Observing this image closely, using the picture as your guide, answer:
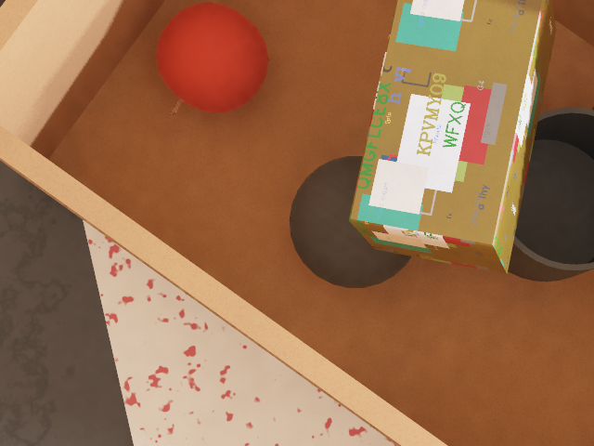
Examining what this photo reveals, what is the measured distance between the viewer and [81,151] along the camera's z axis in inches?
35.33

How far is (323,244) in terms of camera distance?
83.0 cm

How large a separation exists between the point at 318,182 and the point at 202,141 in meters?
0.092

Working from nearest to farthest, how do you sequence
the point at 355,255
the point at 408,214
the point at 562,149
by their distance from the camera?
the point at 408,214
the point at 355,255
the point at 562,149

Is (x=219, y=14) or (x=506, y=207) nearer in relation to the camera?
(x=506, y=207)

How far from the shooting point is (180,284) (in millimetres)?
673

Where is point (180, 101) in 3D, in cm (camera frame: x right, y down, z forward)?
(-6.4, -6.6, 86.8)

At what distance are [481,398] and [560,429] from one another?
0.154 ft

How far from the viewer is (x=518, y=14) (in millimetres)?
733

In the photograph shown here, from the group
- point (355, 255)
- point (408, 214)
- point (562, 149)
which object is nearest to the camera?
point (408, 214)

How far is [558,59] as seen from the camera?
904 millimetres

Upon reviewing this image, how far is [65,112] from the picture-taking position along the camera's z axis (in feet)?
2.830

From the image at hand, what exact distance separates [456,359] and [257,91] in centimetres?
18.5

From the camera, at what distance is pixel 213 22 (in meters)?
0.845

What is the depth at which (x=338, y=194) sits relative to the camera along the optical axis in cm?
82.7

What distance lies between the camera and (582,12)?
0.863 m

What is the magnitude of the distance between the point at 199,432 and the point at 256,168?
15.1 centimetres

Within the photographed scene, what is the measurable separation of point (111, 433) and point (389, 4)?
289 mm

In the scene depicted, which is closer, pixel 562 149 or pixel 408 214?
pixel 408 214

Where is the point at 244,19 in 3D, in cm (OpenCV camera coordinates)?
(-2.8, -11.0, 85.8)

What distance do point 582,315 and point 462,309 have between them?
0.220 ft

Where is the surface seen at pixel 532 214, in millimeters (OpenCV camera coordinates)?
(132, -5, 891)

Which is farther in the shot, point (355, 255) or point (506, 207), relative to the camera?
point (355, 255)
